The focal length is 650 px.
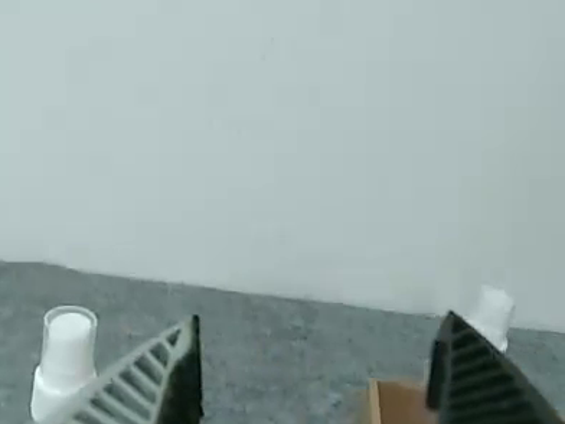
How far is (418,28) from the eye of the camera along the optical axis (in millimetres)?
443

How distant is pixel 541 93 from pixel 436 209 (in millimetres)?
112

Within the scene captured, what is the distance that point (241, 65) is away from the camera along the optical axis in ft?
1.49

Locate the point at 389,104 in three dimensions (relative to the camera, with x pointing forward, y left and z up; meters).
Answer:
(0.468, -0.077, 0.077)

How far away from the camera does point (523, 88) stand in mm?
463

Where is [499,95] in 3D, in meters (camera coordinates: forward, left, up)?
(0.465, -0.153, 0.082)

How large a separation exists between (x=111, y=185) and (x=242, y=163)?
0.10 meters

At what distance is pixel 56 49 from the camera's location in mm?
453

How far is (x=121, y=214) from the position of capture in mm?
508

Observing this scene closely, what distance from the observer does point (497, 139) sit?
18.95 inches

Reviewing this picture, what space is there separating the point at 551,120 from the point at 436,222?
11.1cm

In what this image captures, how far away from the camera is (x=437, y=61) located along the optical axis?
0.45 m

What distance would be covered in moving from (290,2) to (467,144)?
0.17 metres

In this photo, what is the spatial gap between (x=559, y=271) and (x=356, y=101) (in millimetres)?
228

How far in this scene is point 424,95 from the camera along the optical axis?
465mm

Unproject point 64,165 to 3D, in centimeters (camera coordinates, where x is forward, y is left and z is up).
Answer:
(49.4, 16.6, 3.6)

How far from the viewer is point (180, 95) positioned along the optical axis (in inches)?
18.33

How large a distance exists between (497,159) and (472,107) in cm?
4.8
